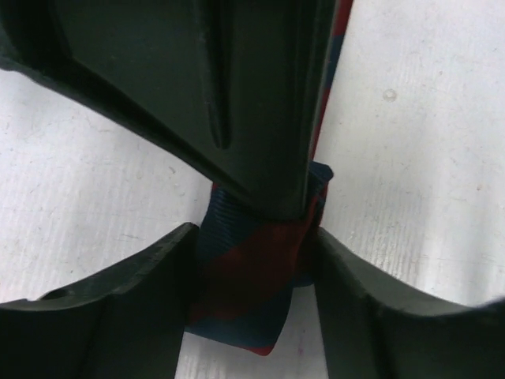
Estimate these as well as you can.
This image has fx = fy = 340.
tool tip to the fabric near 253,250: 34mm
